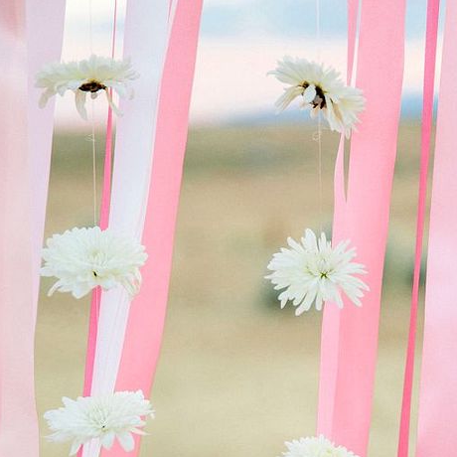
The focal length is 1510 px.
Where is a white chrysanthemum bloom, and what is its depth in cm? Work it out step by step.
Pixel: (99, 419)
Edge pixels: (49, 426), (153, 412)
Span in the image = √((153 − 49)² + (426 − 412)²) = 105 px
Actual span ≈ 5.3 cm
Depth = focal length × actual span ÷ span in the image = 1510 × 5.3 ÷ 105 = 76.2 cm
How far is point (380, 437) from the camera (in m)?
0.863
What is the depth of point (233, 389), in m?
0.850
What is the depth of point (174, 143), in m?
0.821
